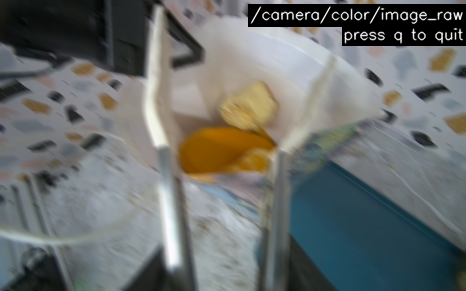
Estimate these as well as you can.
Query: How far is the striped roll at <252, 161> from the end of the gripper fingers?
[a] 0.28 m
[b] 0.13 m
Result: b
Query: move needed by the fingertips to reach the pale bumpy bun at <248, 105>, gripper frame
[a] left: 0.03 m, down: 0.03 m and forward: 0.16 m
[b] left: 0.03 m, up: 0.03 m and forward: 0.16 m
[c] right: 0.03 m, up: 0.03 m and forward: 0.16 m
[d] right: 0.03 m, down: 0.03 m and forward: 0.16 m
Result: c
